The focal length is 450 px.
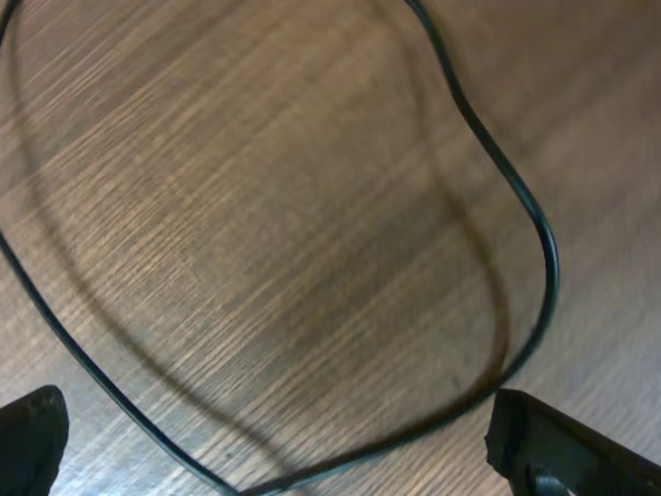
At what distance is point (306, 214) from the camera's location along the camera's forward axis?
0.531 ft

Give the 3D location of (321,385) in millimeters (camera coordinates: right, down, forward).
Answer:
(-3, 46, 151)

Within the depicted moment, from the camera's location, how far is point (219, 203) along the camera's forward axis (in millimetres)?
164

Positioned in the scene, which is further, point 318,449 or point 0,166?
point 0,166

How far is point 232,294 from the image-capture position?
0.518ft

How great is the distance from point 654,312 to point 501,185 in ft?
0.199

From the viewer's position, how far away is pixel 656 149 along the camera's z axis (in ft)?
0.525

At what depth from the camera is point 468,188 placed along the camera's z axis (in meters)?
0.161

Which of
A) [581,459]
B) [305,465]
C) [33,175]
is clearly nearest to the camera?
[581,459]

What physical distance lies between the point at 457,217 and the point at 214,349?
0.317 feet

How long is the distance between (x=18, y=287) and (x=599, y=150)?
0.716ft

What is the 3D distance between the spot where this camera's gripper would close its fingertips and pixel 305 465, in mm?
63

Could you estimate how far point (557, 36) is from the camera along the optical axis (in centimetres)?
17.0

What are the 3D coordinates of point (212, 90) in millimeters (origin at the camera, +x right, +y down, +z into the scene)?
(-47, -63, 173)

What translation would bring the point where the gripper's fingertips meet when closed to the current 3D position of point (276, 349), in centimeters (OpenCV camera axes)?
(-0.9, 0.0, 5.9)

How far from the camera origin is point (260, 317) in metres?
0.156

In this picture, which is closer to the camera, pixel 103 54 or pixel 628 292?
pixel 628 292

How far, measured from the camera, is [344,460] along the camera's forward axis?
146mm

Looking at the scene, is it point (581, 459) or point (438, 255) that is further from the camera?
point (438, 255)

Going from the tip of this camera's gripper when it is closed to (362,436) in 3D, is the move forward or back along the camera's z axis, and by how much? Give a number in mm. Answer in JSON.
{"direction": "forward", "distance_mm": 53}

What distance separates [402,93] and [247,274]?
0.088 meters

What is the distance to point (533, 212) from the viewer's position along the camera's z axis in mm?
158

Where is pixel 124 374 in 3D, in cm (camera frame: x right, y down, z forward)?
(-7.4, 4.5, 15.4)

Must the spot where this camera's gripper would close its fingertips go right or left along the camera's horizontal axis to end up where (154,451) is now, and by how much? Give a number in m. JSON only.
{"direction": "left", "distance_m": 0.051}

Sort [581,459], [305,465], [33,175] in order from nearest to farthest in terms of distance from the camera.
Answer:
[581,459], [305,465], [33,175]

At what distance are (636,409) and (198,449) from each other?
0.456 feet

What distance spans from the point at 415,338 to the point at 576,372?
50 mm
